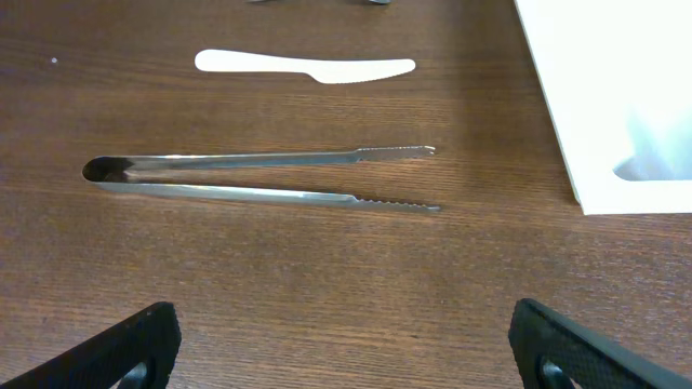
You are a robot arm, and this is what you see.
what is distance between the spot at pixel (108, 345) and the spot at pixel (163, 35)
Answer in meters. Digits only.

0.317

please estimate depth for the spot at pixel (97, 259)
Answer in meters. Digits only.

0.217

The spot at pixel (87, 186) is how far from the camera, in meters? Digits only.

0.243

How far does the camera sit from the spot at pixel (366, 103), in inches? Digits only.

9.8

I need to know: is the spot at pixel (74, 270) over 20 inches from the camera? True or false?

false

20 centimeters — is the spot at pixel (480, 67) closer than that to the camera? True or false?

false

